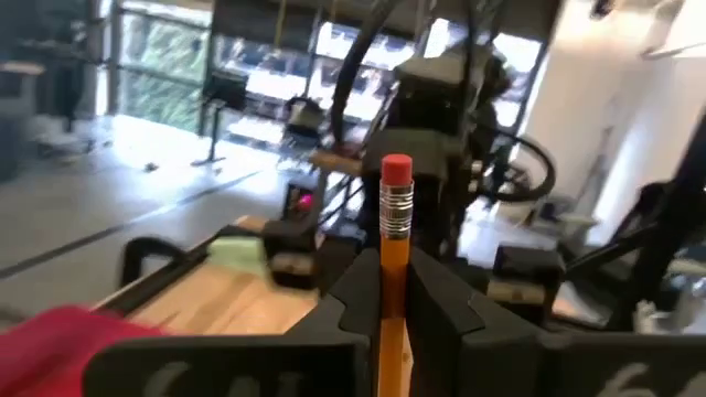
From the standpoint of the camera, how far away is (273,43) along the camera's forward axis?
4118mm

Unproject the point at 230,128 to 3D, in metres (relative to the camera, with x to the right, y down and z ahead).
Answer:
(-1.529, -0.886, 4.301)

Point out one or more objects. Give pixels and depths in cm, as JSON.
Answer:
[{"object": "long orange wooden pencil", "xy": [388, 289], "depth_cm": 9.2}]

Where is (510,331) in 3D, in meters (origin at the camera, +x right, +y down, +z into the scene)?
(0.025, 0.021, 0.059)

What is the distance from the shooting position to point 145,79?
4.266 metres

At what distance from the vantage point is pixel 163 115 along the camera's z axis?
436.8 centimetres

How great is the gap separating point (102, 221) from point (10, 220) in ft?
1.459

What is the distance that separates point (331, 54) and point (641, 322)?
412.9cm

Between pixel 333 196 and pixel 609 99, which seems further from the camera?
pixel 609 99

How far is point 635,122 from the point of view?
3757 mm

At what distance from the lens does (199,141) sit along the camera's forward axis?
14.386ft

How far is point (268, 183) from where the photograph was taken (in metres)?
4.055

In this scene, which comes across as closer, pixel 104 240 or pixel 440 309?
pixel 440 309

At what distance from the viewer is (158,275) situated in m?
0.511

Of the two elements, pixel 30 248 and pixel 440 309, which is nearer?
pixel 440 309

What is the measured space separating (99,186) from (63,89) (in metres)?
1.415

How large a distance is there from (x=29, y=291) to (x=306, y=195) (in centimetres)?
155.9

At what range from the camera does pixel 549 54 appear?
400.6 centimetres
